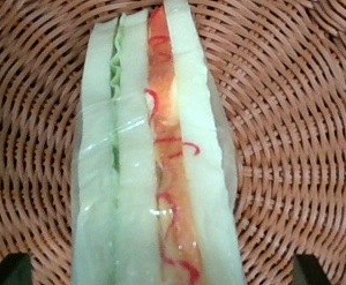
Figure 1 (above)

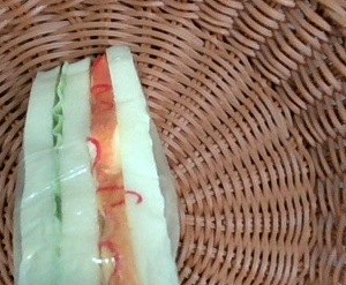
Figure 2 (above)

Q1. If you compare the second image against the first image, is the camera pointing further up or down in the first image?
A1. down

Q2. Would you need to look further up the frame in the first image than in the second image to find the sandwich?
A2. yes

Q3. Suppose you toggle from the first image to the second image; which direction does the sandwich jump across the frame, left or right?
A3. left

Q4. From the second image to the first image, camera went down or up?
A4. down

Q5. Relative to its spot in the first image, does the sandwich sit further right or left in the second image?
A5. left

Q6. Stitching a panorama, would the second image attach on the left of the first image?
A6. no

